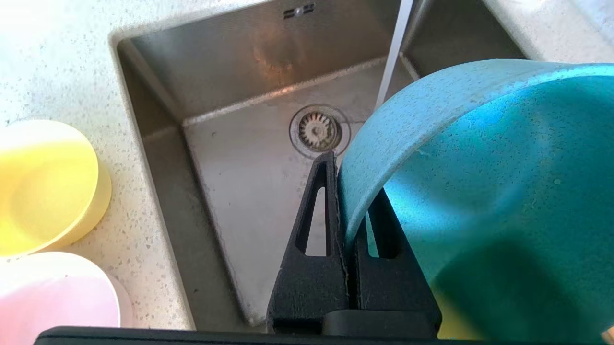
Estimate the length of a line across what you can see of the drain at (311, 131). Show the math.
True size ~ 12.1 cm
Edges: (289, 135), (349, 125)
Apparent size = sqrt((349 - 289)**2 + (135 - 125)**2) = 61 px
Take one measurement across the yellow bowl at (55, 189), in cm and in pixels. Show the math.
True size ~ 11.3 cm
Edges: (55, 121), (55, 248)
Apparent size = 248 - 121 = 127 px
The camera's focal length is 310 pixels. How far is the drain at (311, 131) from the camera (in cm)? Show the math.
Distance = focal length * true size / apparent size = 310 * 12.1 / 61 = 61.5 cm
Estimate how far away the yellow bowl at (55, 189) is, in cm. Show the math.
Distance = focal length * true size / apparent size = 310 * 11.3 / 127 = 27.6 cm
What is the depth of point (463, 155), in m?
0.169
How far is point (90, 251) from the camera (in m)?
0.289
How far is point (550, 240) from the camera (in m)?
0.161
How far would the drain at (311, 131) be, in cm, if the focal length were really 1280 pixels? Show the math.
Distance = focal length * true size / apparent size = 1280 * 12.1 / 61 = 253.9 cm
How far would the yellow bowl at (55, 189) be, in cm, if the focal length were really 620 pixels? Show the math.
Distance = focal length * true size / apparent size = 620 * 11.3 / 127 = 55.2 cm
